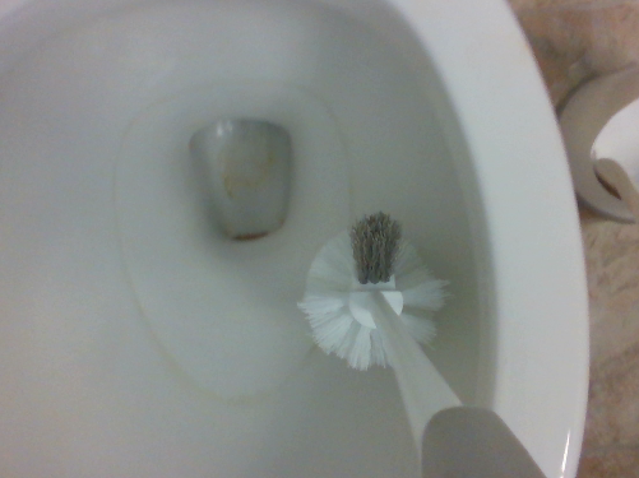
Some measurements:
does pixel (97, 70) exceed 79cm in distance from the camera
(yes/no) no
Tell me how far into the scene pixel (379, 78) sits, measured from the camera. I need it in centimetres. 42.6cm, roughly.
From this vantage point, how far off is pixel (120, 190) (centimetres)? Close to 52.9cm.
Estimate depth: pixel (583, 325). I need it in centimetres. Around 34.1cm.
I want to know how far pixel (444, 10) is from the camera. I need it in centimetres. 36.0cm from the camera.
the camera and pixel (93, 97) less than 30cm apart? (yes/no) no
